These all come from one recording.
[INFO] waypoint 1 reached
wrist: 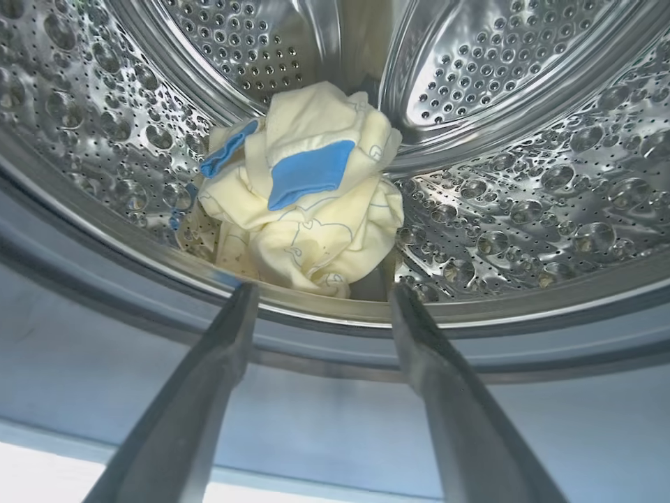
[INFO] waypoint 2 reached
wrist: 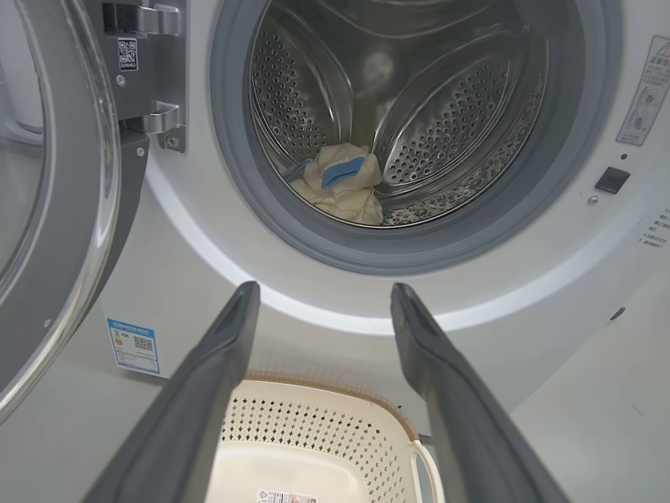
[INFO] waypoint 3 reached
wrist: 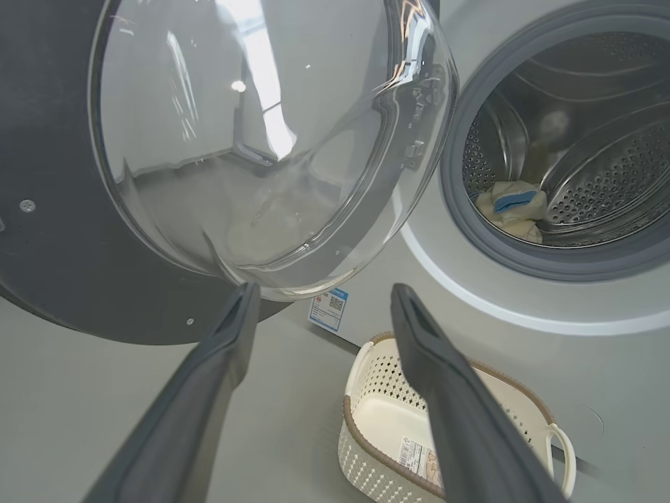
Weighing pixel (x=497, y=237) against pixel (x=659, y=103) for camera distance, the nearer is pixel (x=497, y=237).
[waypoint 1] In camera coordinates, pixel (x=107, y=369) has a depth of 15.4cm.
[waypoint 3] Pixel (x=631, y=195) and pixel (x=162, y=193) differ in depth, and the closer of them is pixel (x=162, y=193).
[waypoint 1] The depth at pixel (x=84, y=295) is 16.8cm.
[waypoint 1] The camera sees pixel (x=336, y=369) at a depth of 19.0cm.
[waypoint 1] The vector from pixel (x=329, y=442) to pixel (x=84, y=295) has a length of 14.4cm.
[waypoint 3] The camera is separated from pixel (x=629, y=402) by 48.7cm.
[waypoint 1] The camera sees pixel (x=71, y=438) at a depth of 12.8cm.
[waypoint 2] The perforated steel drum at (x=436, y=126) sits 58.8cm from the camera.
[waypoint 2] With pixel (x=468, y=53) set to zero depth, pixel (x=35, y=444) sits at -10.1cm.
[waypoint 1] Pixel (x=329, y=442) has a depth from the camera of 16.6cm.
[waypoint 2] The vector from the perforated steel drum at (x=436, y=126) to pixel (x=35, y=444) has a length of 76.0cm.
